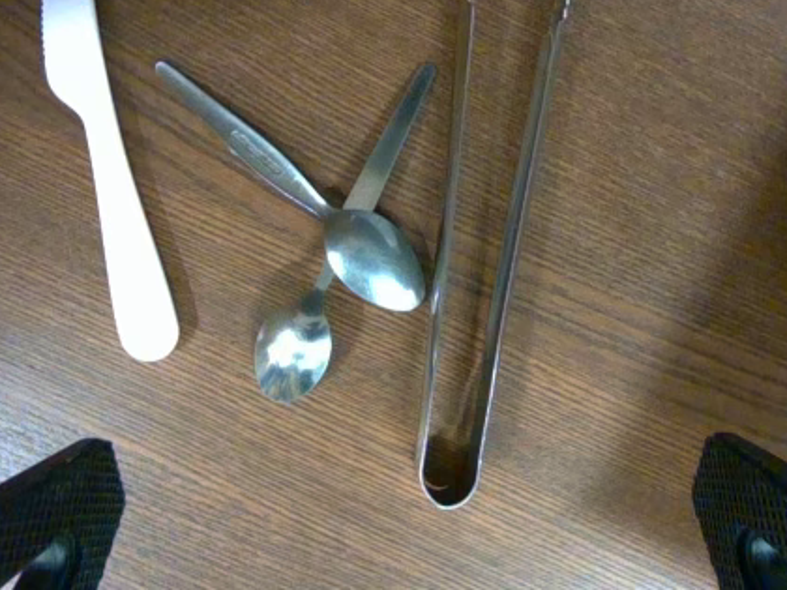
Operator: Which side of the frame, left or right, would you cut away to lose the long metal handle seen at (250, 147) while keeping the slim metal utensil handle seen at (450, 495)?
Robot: Left.
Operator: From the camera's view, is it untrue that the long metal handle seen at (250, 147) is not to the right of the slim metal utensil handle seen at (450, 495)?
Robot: No.
